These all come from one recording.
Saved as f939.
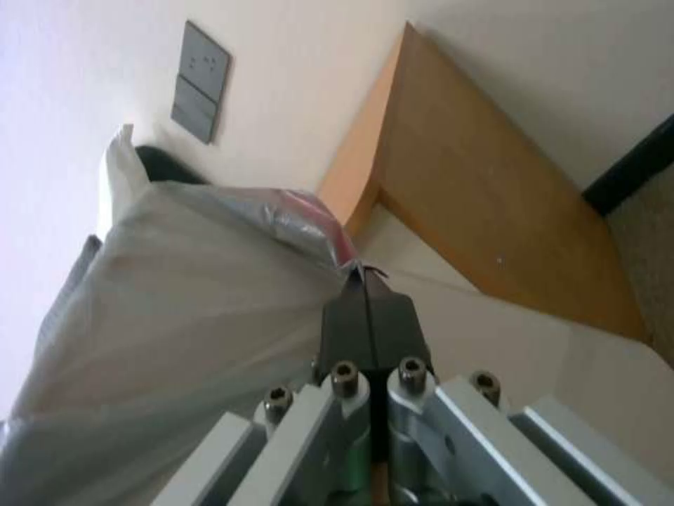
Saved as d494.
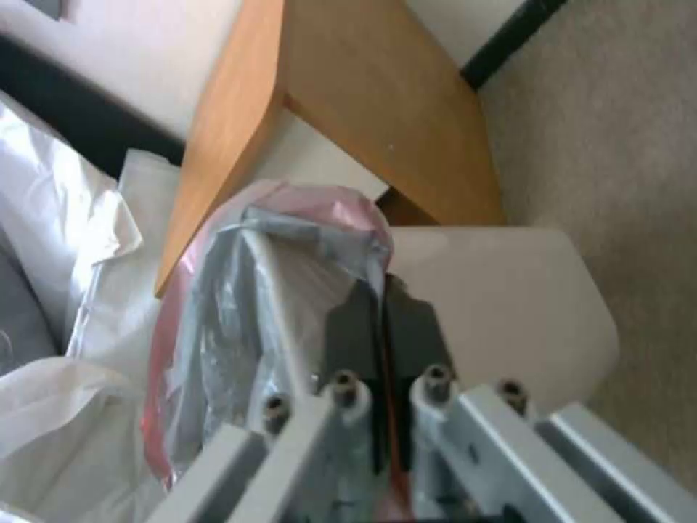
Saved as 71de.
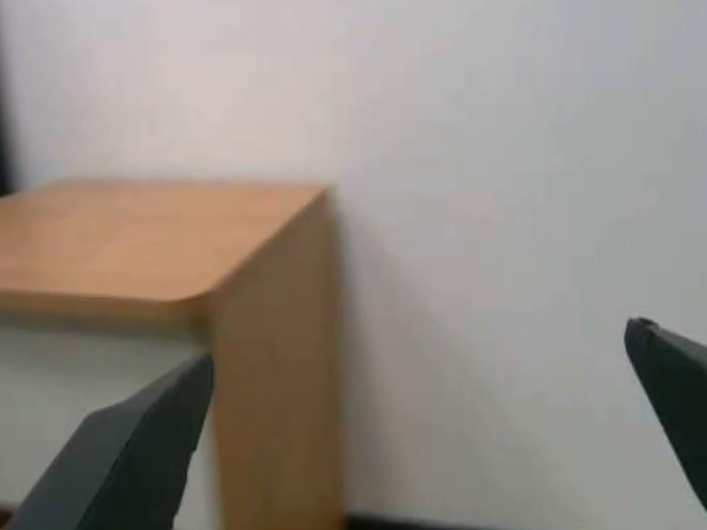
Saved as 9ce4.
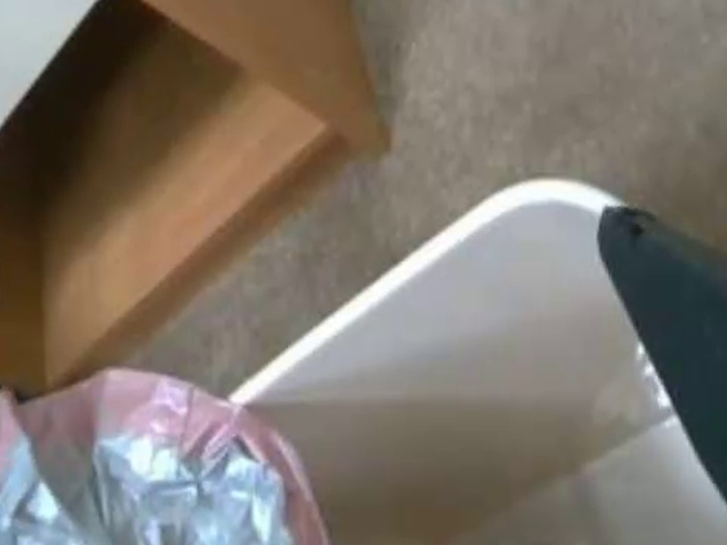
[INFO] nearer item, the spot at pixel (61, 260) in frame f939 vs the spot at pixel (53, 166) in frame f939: the spot at pixel (53, 166) in frame f939
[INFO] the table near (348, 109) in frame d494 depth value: 15.0 in
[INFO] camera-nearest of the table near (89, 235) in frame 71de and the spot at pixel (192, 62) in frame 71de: the table near (89, 235) in frame 71de
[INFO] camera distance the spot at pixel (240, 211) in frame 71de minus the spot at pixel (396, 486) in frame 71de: -7.7 in
